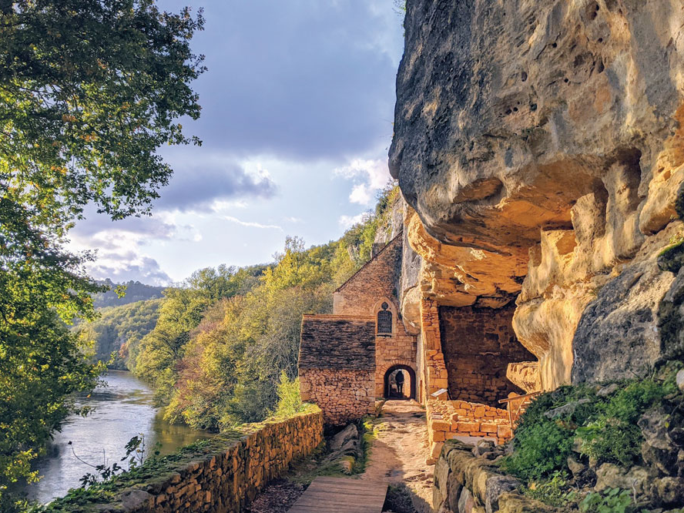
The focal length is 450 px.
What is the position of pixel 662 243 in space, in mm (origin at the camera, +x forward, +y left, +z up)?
(4012, -2766, 109)

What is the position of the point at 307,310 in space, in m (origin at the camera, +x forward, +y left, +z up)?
(28.01, 2.14, -3.37)

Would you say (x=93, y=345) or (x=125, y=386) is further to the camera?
(x=125, y=386)

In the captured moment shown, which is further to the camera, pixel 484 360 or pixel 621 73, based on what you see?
pixel 484 360

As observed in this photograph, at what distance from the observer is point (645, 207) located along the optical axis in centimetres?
418

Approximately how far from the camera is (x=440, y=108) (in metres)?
7.28

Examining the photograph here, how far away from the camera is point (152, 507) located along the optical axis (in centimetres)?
406

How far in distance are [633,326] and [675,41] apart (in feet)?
7.58

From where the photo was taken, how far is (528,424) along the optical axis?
4114mm

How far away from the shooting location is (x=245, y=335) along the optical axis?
28027mm

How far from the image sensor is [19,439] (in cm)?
872

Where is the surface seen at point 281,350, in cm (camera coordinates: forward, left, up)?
(2535, 341, -526)

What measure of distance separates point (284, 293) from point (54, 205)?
67.1ft

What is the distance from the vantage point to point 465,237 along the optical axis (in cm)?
829

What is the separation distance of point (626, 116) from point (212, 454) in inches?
230

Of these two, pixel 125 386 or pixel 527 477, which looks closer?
pixel 527 477

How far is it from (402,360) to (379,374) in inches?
51.5

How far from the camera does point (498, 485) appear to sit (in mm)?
3395

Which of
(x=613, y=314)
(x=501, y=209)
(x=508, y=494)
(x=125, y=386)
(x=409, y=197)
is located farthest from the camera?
(x=125, y=386)

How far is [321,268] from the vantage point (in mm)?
42177

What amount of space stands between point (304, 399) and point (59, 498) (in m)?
9.79

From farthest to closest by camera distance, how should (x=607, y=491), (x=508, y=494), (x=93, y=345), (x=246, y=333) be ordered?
(x=246, y=333), (x=93, y=345), (x=508, y=494), (x=607, y=491)

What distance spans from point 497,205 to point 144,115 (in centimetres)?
729
